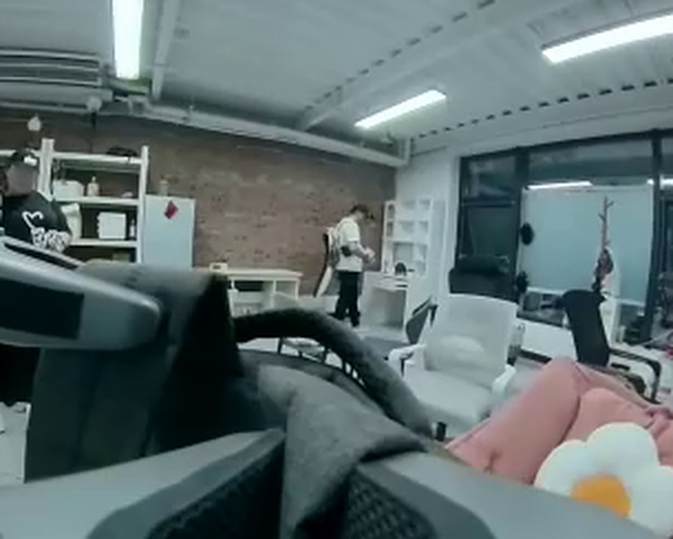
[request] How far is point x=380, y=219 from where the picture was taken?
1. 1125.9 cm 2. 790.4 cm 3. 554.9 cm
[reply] 3
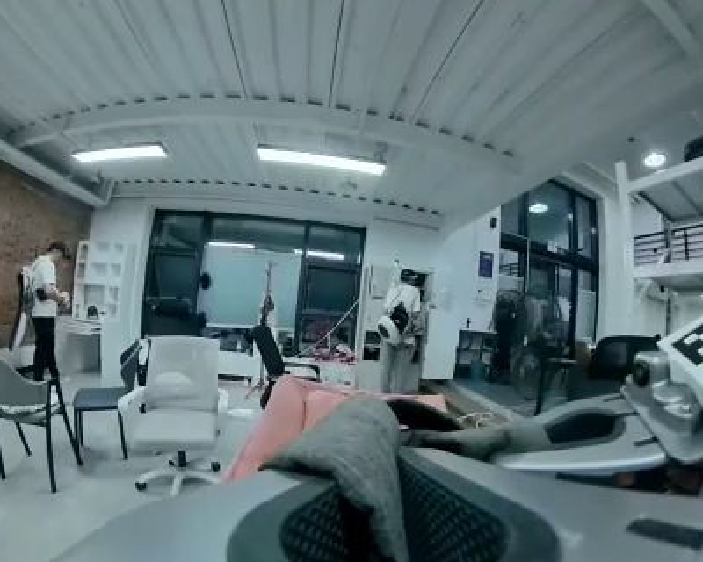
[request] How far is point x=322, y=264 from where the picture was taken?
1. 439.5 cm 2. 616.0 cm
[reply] 1
